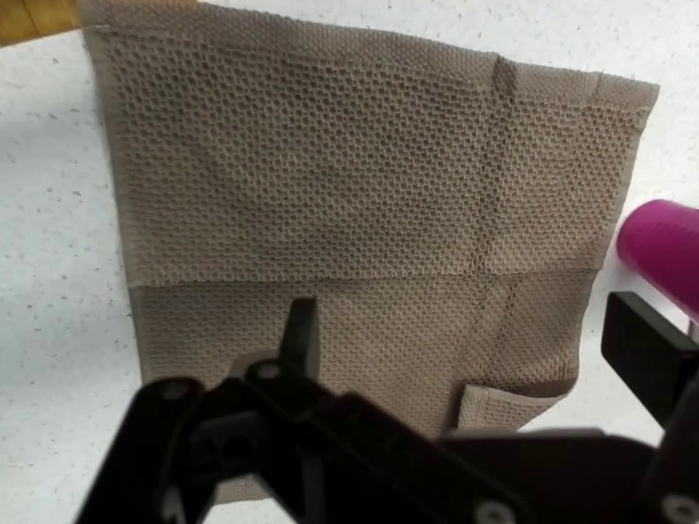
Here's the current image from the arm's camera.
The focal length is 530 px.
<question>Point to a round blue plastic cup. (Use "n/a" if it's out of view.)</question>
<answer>n/a</answer>
